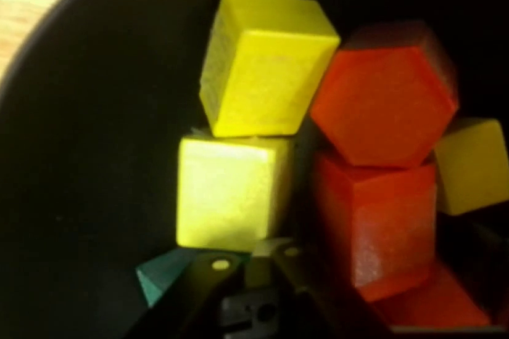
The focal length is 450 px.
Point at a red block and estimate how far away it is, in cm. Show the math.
Position in the image: (386, 100)
Opposite edges: (345, 160), (430, 30)
Size in pixels = √((430 − 345)² + (160 − 30)²) = 155 px
Actual size ≈ 4.2 cm
Depth = focal length × actual size ÷ size in pixels = 450 × 4.2 ÷ 155 = 12.2 cm
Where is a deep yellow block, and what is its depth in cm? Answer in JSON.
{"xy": [273, 39], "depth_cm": 11.0}
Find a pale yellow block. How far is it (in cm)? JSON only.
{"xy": [235, 170], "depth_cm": 13.1}
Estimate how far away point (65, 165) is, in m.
0.12
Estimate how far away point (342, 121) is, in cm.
12.6
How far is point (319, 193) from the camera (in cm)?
14.7
